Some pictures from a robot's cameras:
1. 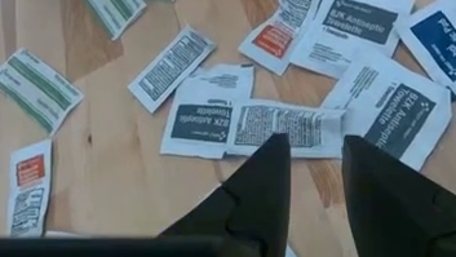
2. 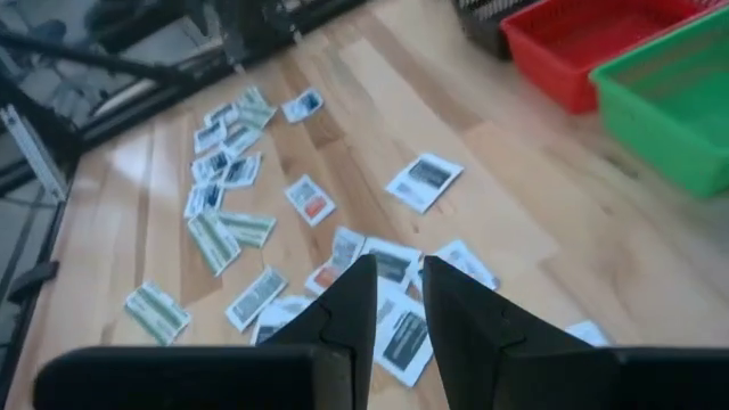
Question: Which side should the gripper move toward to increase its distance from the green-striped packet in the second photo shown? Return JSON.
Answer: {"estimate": "right"}

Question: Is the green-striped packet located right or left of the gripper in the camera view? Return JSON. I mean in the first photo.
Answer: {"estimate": "left"}

